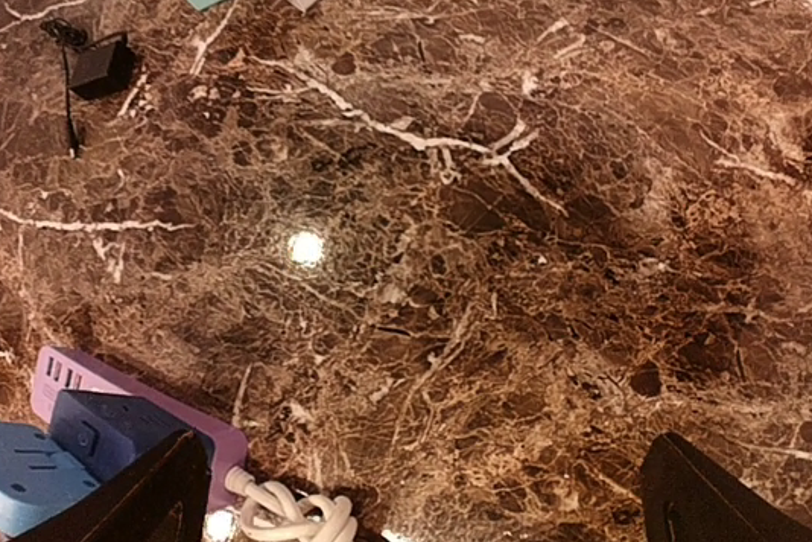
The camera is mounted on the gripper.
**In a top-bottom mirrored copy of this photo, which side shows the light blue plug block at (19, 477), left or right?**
left

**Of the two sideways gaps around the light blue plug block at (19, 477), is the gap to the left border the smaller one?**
yes

